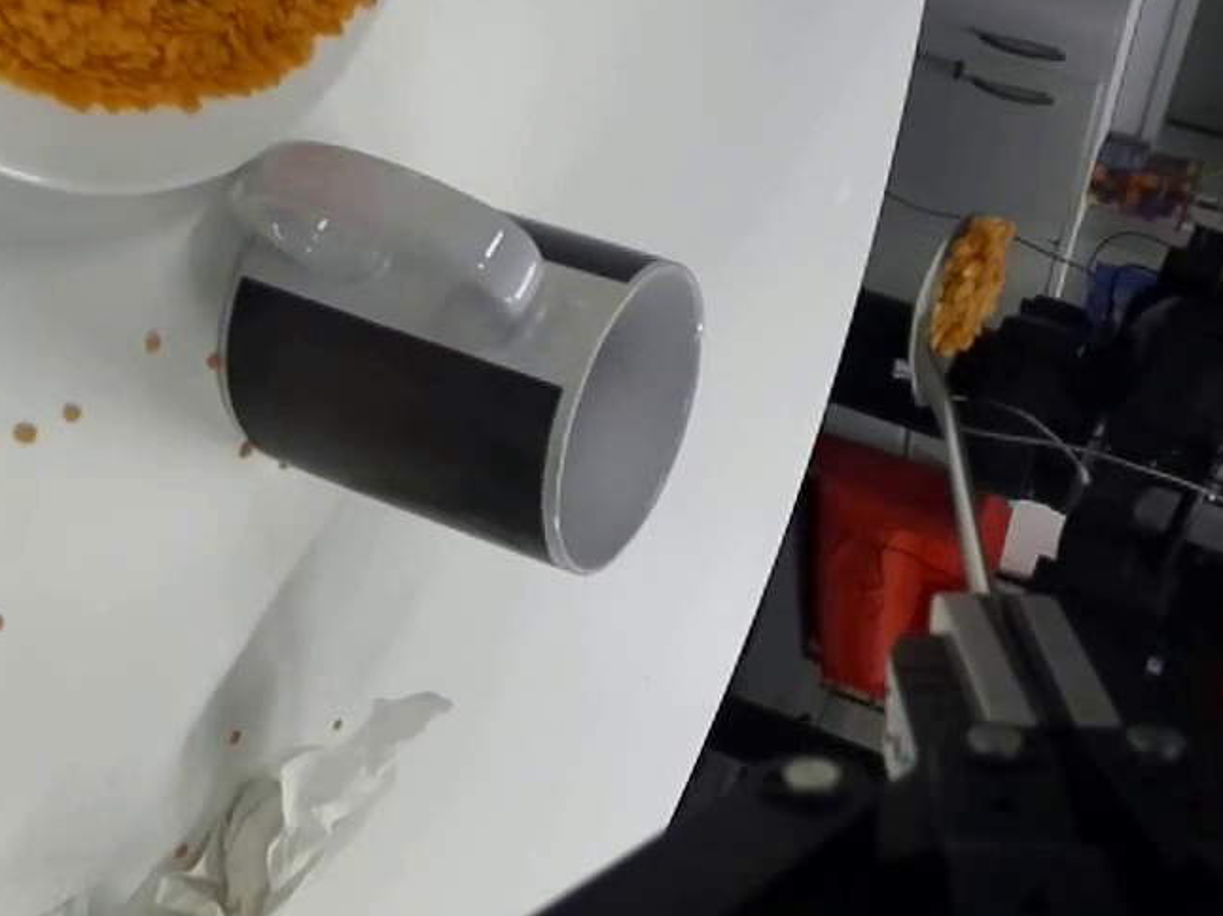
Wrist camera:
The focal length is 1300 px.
Query: teleop here, will the black-and-grey mug at <392, 407> fit between the pads at 2 in open?
Result: No
Query: What is the depth value of the black-and-grey mug at <392, 407>?
Result: 12.5 in
